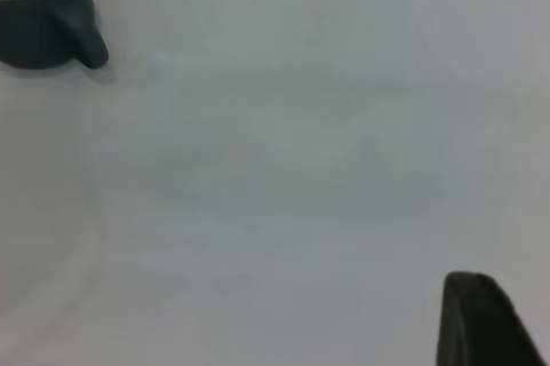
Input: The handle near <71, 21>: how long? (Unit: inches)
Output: 2 in.
